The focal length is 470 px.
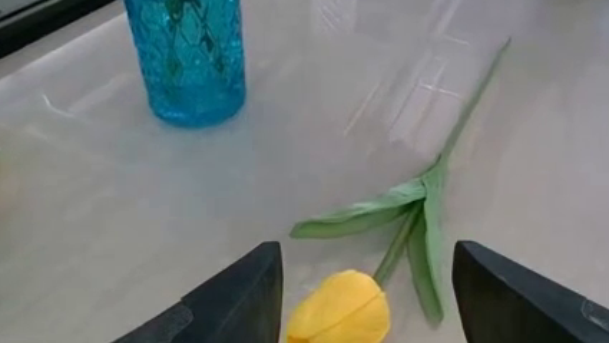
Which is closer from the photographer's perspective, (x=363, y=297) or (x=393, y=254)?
(x=363, y=297)

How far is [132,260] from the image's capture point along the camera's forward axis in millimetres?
221

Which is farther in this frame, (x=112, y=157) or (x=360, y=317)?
(x=112, y=157)

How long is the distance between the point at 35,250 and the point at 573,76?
1.230 ft

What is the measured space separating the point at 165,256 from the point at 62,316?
0.049 metres

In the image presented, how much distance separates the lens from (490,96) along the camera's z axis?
1.072ft

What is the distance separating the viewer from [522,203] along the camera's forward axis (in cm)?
25.4

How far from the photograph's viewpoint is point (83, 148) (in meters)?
0.276

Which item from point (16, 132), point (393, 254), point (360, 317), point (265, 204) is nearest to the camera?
point (360, 317)

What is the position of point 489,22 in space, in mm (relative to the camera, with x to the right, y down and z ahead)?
(165, -132, 408)

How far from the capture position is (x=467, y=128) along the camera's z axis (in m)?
0.301

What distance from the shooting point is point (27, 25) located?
0.353m

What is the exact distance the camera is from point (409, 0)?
432mm

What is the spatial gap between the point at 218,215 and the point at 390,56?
0.647 ft

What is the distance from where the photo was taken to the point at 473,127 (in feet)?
0.991

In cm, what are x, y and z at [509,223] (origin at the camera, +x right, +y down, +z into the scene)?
(11.0, 2.8, 24.3)

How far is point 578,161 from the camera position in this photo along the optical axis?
0.280m

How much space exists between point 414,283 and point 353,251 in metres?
0.033

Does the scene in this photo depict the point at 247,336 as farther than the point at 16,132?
No

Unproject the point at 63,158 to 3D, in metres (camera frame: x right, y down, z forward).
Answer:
(-0.136, -0.007, 0.269)

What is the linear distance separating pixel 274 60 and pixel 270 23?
58mm

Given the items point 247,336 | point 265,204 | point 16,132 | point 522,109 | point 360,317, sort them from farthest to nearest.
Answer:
point 522,109 > point 16,132 > point 265,204 > point 360,317 > point 247,336

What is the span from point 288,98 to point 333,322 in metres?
0.186
